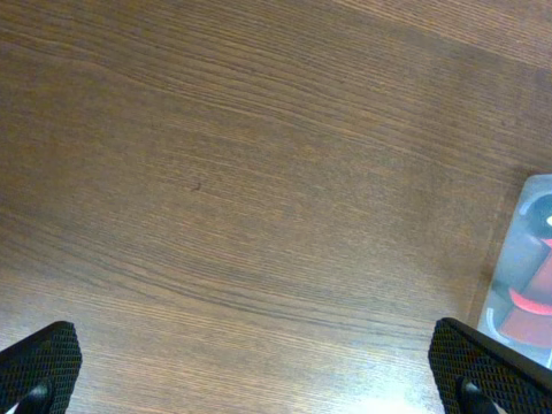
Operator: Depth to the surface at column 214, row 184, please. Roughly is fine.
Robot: 31 centimetres.
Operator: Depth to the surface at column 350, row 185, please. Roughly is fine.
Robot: 32 centimetres.
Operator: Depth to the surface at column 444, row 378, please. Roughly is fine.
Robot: 9 centimetres.
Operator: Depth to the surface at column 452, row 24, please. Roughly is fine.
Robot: 32 centimetres.
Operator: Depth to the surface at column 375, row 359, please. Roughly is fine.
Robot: 34 centimetres.
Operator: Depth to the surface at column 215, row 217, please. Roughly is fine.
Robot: 31 centimetres.
